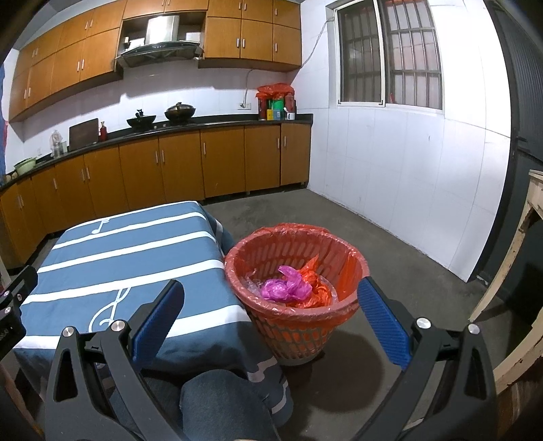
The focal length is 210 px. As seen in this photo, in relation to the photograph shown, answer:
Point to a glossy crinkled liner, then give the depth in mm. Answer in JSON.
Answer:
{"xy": [350, 267], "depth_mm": 428}

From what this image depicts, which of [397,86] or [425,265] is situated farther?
[397,86]

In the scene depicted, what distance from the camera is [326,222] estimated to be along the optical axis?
64.79 inches

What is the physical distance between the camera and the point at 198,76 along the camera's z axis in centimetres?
183.3

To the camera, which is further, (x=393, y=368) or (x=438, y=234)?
(x=438, y=234)

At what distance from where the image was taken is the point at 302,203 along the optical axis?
1.989 meters

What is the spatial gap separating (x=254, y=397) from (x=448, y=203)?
139.8 centimetres

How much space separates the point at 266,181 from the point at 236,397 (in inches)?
80.31

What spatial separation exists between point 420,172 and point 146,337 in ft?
5.016

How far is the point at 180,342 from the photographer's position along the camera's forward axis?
0.773 ft

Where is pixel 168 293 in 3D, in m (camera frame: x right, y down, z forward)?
(-0.053, 0.038, 0.095)

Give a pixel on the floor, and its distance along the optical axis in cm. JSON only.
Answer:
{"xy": [390, 257], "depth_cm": 118.8}

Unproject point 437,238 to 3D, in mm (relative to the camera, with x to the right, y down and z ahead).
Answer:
(1110, 125, 1071)

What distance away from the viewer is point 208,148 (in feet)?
5.718

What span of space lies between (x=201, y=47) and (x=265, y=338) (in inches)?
90.44

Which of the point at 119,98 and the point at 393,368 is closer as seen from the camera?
the point at 393,368

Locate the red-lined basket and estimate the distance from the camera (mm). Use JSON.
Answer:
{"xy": [295, 331], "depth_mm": 316}

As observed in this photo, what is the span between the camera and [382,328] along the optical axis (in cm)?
7.8

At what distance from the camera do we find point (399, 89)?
4.016 feet

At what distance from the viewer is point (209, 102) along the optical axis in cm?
202.3
